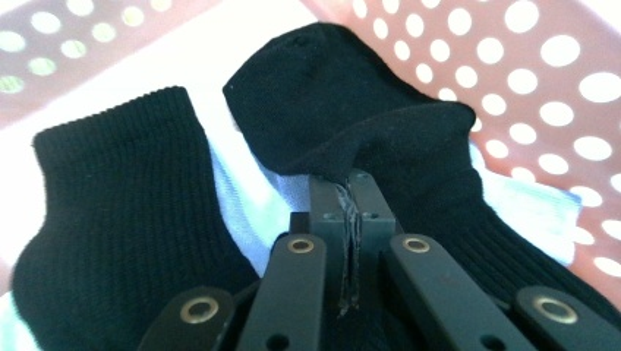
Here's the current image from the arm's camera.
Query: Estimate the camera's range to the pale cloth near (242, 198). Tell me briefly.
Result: Approximately 13.3cm.
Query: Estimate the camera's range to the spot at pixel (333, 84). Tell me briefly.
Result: Approximately 15.2cm.
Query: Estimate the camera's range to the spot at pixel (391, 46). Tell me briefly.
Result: Approximately 14.6cm.
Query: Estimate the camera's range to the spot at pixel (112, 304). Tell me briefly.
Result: Approximately 10.3cm.
